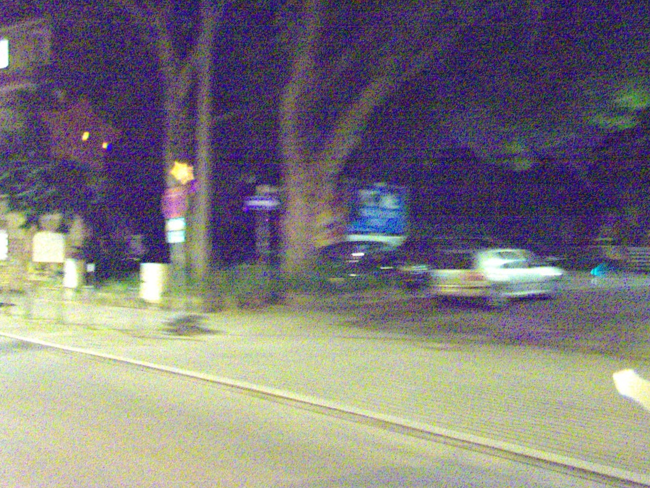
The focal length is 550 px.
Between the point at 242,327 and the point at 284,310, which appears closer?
the point at 242,327

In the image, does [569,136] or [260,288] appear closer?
[260,288]

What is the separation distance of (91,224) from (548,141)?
1894 cm

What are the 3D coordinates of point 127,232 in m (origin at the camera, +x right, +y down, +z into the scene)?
(-9.54, -0.54, 27.05)

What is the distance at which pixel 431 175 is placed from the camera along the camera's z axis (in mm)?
26667

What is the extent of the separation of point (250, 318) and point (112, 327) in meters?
3.01

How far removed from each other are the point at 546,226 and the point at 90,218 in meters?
23.8

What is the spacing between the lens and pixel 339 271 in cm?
1531

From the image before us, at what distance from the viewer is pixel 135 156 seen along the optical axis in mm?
21094

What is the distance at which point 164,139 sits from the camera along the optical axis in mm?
21942

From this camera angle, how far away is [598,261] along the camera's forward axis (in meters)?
24.3

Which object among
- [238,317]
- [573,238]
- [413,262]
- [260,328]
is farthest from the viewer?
[573,238]

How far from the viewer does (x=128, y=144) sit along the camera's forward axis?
68.5 ft

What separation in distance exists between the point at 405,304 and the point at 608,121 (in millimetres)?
9710

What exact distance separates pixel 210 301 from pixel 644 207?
25.5 m

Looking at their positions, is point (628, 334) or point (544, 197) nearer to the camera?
point (628, 334)

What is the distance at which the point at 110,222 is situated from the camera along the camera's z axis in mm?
20946

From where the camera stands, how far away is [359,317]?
488 inches

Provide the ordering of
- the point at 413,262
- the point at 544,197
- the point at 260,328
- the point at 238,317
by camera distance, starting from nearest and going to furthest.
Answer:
the point at 260,328 → the point at 238,317 → the point at 413,262 → the point at 544,197

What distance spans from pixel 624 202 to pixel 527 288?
72.4 feet

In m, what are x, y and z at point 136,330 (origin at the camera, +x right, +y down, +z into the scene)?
(-3.88, 1.74, 11.49)

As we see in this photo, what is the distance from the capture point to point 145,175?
20.5 metres

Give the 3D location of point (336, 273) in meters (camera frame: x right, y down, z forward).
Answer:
(0.34, 0.78, 15.32)
